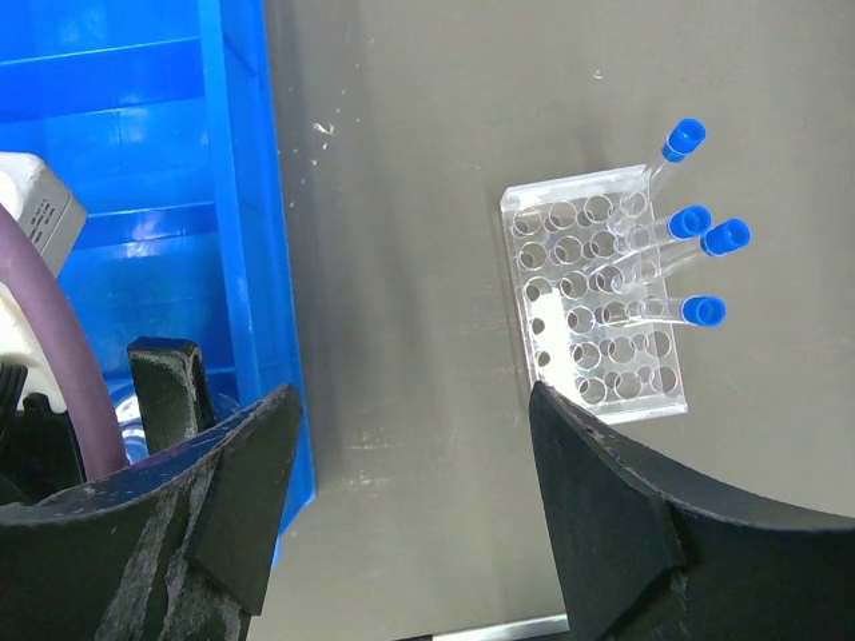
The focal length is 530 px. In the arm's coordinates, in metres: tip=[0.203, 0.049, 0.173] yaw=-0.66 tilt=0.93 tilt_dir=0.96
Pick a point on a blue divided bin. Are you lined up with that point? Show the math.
Blue divided bin: at (140, 99)
Where the gripper would land if it went straight down: (434, 374)
Gap right in the image ≈ -0.175 m
Gap up in the image ≈ 0.162 m
Image right, in the arm's axes = (cos(yaw), sin(yaw)) = (cos(-0.66), sin(-0.66)) = (0.790, -0.613)
Image up, in the arm's axes = (-sin(yaw), cos(yaw)) = (0.613, 0.790)
Move = gap right × image right + gap up × image up = -0.175 × (0.790, -0.613) + 0.162 × (0.613, 0.790) = (-0.039, 0.235) m
New position = tip + move = (0.203, 0.049) + (-0.039, 0.235) = (0.164, 0.284) m
Length of the move = √((-0.039)² + 0.235²) = 0.238 m
Lined up (within 0.02 m)? 0.238 ≥ 0.02, so no
